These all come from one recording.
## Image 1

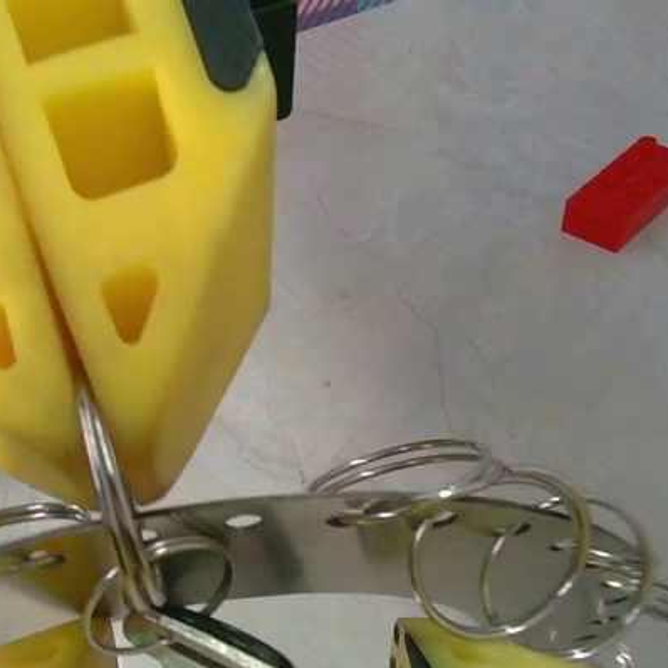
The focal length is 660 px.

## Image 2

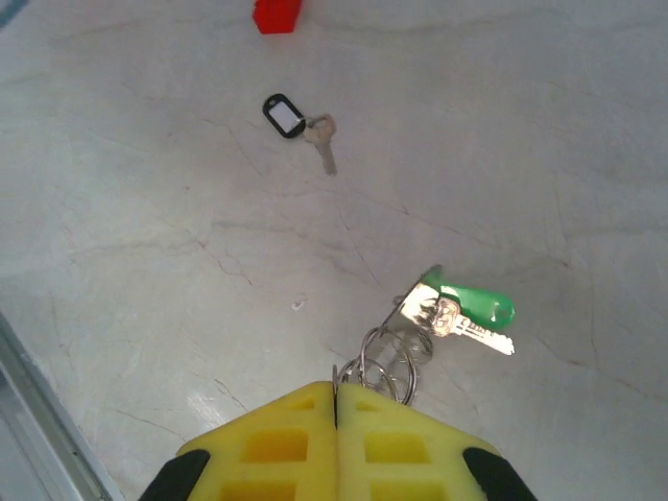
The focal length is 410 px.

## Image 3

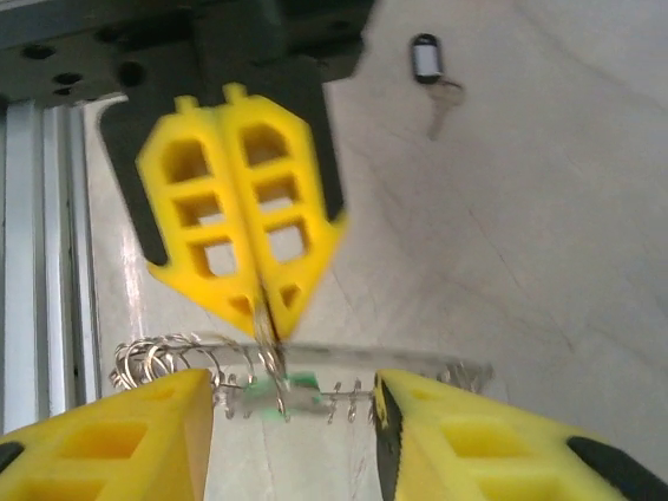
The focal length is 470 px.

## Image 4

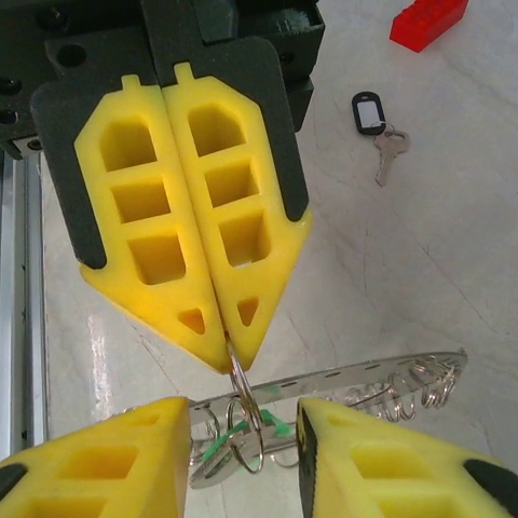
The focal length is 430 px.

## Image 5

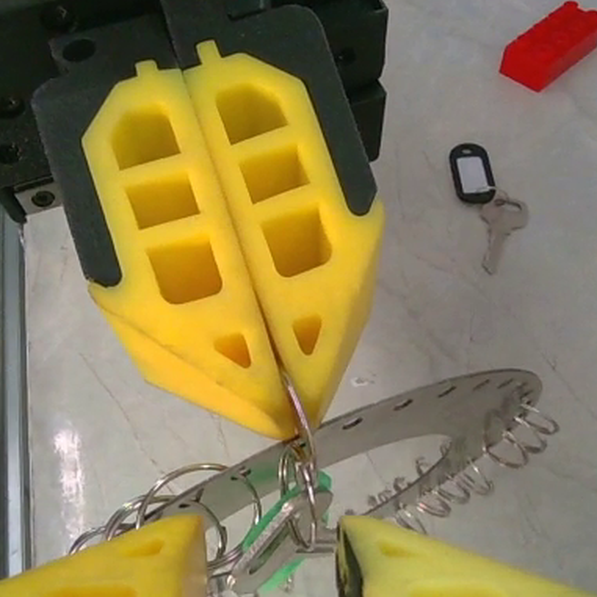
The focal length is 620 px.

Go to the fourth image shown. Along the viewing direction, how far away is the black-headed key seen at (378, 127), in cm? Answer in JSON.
{"result_cm": 32}
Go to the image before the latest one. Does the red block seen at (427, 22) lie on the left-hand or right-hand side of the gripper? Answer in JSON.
{"result": "right"}
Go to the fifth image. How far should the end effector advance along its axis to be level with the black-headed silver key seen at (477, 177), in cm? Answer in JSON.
{"result_cm": 29}
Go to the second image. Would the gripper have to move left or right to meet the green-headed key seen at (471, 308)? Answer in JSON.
{"result": "right"}
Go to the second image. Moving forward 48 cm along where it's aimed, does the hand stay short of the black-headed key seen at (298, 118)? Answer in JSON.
{"result": false}
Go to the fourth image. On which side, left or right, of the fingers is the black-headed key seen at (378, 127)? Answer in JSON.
{"result": "right"}
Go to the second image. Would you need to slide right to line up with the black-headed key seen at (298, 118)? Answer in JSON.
{"result": false}
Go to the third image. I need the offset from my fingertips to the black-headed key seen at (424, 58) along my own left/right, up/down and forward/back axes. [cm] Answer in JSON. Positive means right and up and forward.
{"right_cm": 10, "up_cm": 3, "forward_cm": 30}
